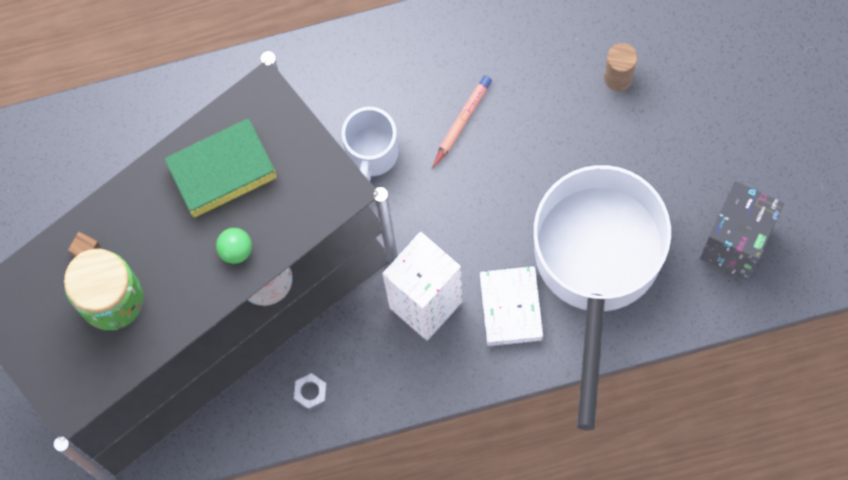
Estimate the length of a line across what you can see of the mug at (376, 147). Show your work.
Real size ≈ 8.7 cm
Opposite edges: (353, 112), (390, 168)
Size in the image = sqrt((390 - 353)^2 + (168 - 112)^2) = 67 px
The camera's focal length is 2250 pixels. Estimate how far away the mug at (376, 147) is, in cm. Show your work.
Distance from the camera = focal length * real size / size in the image = 2250 * 8.7 / 67 = 292.2 cm
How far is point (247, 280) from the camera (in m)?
2.55
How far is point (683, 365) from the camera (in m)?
3.74
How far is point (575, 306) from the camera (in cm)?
287.5
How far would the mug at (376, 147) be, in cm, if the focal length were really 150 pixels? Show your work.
Distance from the camera = focal length * real size / size in the image = 150 * 8.7 / 67 = 19.5 cm
